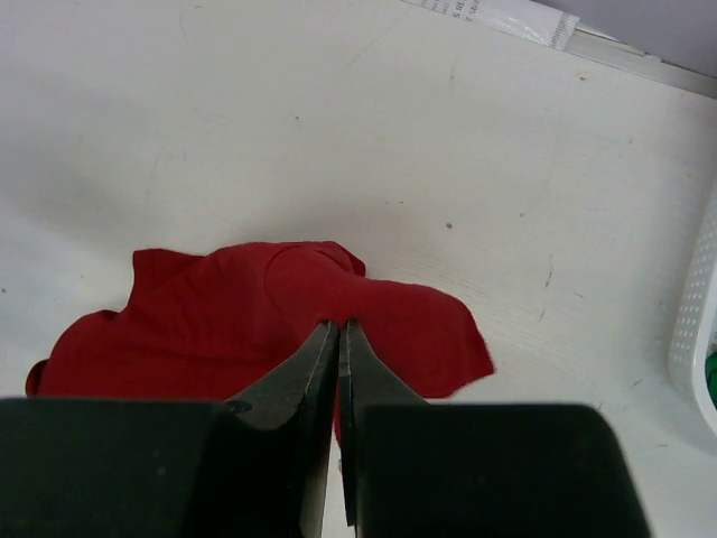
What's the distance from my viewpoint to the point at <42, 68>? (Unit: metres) 0.546
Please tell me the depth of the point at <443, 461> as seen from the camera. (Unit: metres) 0.030
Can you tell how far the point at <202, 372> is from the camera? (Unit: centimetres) 44.8
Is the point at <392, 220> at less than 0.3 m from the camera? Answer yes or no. No.
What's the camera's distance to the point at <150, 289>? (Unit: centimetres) 47.7
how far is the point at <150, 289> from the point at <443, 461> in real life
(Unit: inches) 19.8
